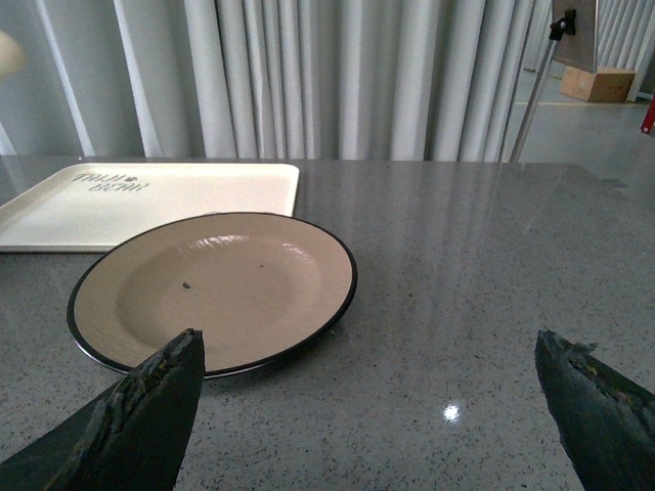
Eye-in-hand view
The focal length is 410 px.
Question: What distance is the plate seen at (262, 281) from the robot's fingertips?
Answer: 0.278 m

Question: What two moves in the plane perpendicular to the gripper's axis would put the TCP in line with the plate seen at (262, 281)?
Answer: left: 0.068 m; down: 0.140 m

